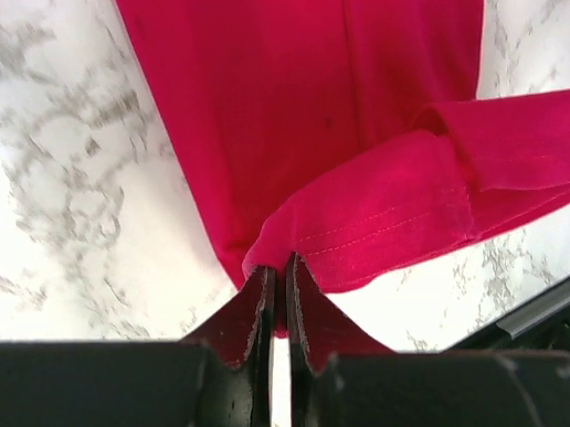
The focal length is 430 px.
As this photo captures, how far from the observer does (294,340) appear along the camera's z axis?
3.08 inches

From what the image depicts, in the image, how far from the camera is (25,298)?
0.724ft

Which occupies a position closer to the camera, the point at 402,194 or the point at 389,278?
the point at 402,194

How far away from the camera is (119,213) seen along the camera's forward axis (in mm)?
226

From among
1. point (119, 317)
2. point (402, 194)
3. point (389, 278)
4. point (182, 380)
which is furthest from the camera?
point (389, 278)

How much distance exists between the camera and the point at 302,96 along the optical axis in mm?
241

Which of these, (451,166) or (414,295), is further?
(414,295)

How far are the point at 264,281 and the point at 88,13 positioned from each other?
5.94 inches

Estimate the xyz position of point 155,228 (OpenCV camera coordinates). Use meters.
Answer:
(-0.071, 0.008, 0.238)

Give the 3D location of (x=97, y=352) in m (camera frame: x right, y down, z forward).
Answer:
(-0.015, 0.011, 0.034)

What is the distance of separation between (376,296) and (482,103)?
0.638 ft

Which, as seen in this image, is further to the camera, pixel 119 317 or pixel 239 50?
pixel 119 317

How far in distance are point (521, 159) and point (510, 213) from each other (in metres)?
0.02

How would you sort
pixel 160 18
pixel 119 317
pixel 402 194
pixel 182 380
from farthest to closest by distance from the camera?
pixel 119 317, pixel 160 18, pixel 402 194, pixel 182 380

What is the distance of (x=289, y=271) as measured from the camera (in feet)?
0.40

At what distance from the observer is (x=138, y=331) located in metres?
0.26

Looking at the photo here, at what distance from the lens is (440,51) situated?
271 mm

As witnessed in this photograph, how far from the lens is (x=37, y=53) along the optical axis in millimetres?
183

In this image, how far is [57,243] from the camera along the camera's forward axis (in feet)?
0.71

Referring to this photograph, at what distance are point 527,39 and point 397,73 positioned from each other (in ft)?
0.41

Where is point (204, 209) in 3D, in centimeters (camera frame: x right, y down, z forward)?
(-4.5, -0.2, 24.2)

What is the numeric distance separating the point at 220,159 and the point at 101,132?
60 millimetres

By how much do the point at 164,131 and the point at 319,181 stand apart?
10.0cm
